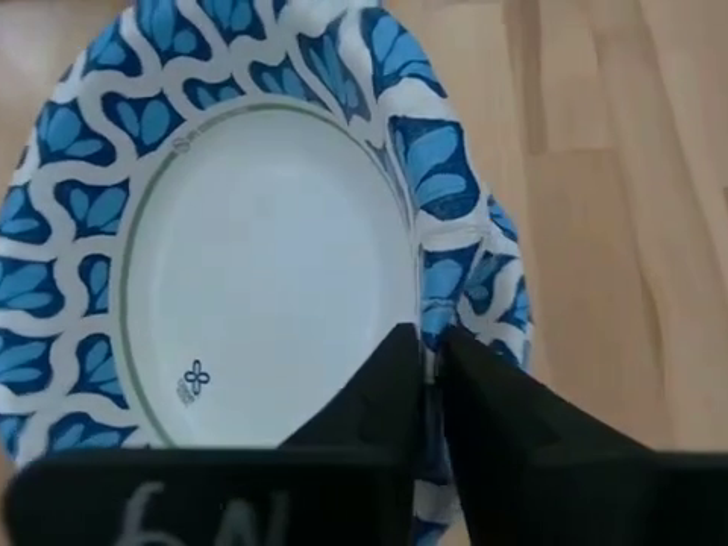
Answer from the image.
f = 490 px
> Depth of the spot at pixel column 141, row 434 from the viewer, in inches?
~6.3 inches
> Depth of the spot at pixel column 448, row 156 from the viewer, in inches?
~4.0 inches
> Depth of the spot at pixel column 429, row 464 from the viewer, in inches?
~3.6 inches
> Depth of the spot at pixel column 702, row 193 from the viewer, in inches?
~9.7 inches
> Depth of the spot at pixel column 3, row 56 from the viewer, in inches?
~13.0 inches
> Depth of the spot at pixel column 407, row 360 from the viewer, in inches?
~3.4 inches
